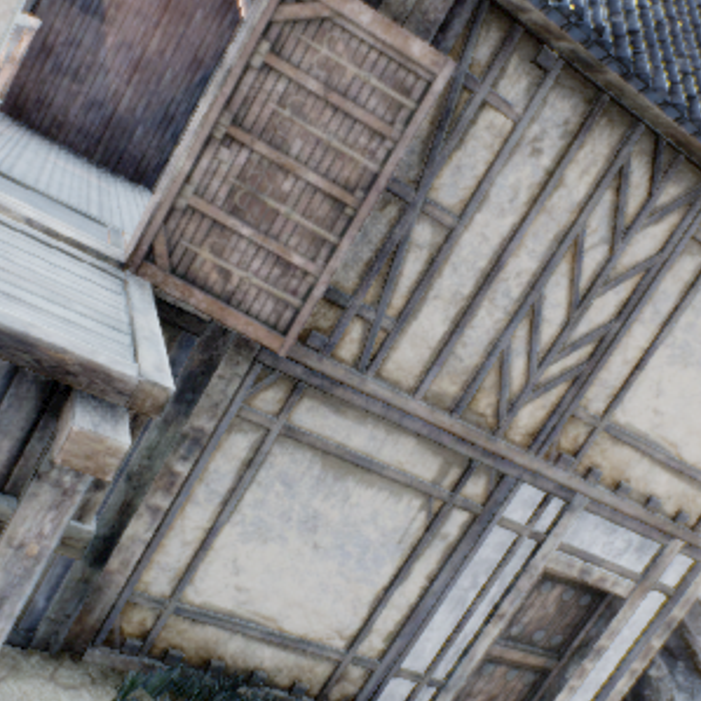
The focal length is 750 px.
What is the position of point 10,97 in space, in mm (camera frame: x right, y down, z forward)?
(-4189, -3115, 9001)

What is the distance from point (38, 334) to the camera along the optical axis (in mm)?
3135

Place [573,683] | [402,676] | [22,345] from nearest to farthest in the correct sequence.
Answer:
[22,345] < [402,676] < [573,683]

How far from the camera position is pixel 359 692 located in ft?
23.1

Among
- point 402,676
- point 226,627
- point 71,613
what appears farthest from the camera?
point 402,676

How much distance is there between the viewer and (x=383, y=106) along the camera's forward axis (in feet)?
15.6

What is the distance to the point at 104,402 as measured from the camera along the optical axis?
3.28m

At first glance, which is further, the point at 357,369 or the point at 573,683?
the point at 573,683

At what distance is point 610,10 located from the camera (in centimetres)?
514

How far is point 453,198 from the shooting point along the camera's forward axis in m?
5.54

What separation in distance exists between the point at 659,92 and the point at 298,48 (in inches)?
94.7

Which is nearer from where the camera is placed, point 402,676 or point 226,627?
point 226,627

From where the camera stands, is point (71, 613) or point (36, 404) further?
point (71, 613)

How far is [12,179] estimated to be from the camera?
6062mm

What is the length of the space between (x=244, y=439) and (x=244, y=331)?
1.08 metres

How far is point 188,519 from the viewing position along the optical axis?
5840 millimetres

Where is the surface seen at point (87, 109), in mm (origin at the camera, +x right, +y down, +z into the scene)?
(-3338, -3062, 9319)

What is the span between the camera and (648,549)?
7.58m

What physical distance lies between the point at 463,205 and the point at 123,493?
10.8ft

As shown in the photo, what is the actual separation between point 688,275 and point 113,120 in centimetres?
701

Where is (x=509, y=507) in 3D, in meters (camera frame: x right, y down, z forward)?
(1.42, 1.40, 6.82)

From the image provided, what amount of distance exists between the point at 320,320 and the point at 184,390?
1.12 metres

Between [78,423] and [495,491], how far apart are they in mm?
4469
